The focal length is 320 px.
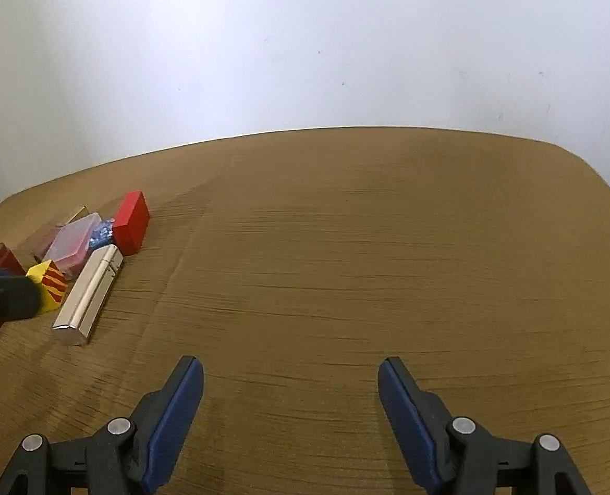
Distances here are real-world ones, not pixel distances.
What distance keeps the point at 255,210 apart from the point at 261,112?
212mm

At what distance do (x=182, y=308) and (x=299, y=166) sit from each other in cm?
19.2

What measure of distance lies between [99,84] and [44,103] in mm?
161

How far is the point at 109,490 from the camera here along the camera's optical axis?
46 millimetres

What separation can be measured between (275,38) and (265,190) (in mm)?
217

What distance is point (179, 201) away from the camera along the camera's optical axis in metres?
0.302

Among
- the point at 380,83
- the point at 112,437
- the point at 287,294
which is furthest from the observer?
the point at 380,83

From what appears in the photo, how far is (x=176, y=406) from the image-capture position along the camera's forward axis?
0.085 m

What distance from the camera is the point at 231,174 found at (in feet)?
1.087

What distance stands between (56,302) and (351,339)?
0.229 meters

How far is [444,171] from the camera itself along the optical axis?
0.286m

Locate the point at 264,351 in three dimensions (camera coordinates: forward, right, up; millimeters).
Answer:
(162, -21, -54)

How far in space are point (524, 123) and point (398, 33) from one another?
0.206 meters

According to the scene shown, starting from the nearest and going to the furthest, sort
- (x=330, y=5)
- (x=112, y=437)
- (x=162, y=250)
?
(x=112, y=437) → (x=162, y=250) → (x=330, y=5)

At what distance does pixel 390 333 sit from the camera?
161 mm

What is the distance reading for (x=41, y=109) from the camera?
41.8 cm

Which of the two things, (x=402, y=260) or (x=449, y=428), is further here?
(x=402, y=260)

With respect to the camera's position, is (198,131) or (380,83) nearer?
(380,83)

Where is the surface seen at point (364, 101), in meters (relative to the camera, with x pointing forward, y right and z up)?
(0.380, 0.078, 0.189)

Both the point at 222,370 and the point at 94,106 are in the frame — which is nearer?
the point at 222,370

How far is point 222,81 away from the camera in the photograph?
386 millimetres

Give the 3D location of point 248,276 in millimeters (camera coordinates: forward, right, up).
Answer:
(207, -37, -19)

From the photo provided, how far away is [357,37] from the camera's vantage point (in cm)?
32.6
